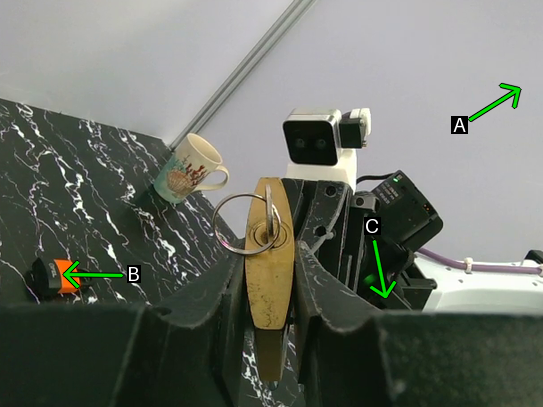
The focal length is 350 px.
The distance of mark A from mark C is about 643 millimeters.
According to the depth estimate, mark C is 332 millimeters from the camera.
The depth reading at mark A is 712 millimeters.
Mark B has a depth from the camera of 417 millimeters.
